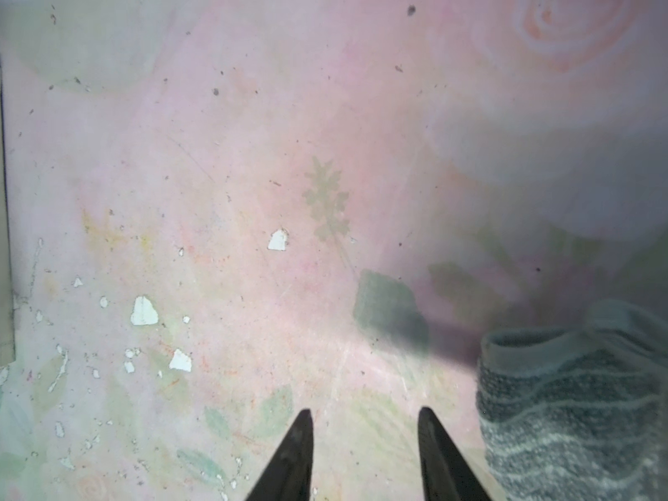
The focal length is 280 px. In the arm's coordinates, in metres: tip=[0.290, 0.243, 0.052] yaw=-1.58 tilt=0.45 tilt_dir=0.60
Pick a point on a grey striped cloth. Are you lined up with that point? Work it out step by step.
Grey striped cloth: pixel (604, 411)
Going straight down, the gripper lands at: (387, 363)
Error right in the picture ~ 0.080 m
Error up in the picture ~ -0.001 m
Picture right, in the arm's axes = (cos(yaw), sin(yaw)) = (cos(-1.58), sin(-1.58)) = (-0.009, -1.000)
Picture up, in the arm's axes = (-sin(yaw), cos(yaw)) = (1.000, -0.009)
Move = error right * picture right + error up * picture up = 0.080 * (-0.009, -1.000) + (-0.001) * (1.000, -0.009) = (-0.002, -0.080) m
Goal = tip + move = (0.290, 0.243) + (-0.002, -0.080) = (0.288, 0.163) m
Length of the move = sqrt((-0.002)**2 + (-0.080)**2) = 0.080 m
Lined up (within 0.02 m)? 0.080 >= 0.02, so no
